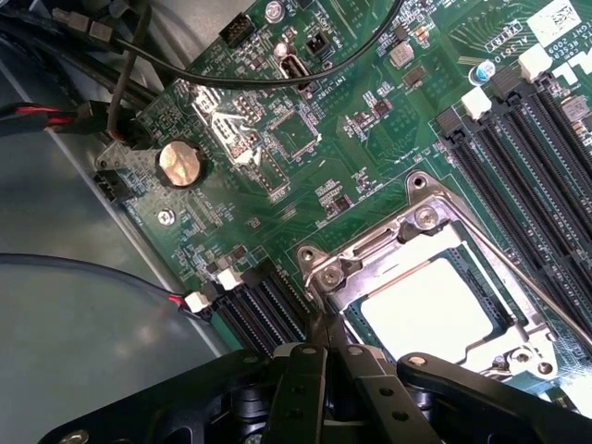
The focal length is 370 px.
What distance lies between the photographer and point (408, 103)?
0.458 feet

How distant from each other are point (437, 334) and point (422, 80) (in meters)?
0.10

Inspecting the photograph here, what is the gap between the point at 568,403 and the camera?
0.499ft

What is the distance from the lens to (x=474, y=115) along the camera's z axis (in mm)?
120

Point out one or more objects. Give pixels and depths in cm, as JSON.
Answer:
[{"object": "cpu", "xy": [430, 305], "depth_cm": 14.8}, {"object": "metal-framed socket", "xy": [421, 220], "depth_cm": 14.2}, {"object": "green motherboard", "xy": [277, 139], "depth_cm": 15.4}]

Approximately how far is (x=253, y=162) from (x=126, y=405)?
0.10 metres

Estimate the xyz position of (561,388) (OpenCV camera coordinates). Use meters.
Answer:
(0.111, 0.068, 0.151)

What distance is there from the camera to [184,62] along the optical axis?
0.562 ft

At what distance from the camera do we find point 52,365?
11.3cm

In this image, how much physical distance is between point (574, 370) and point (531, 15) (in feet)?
0.46

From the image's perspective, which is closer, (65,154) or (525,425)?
(525,425)

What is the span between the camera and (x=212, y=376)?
0.309 feet

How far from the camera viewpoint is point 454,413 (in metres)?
0.09

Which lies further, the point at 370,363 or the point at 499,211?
the point at 499,211

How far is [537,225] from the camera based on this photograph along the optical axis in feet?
0.45

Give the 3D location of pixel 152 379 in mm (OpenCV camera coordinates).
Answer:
(-56, 60, 140)

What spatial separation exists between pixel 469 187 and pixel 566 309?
2.44 inches

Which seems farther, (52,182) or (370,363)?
(52,182)
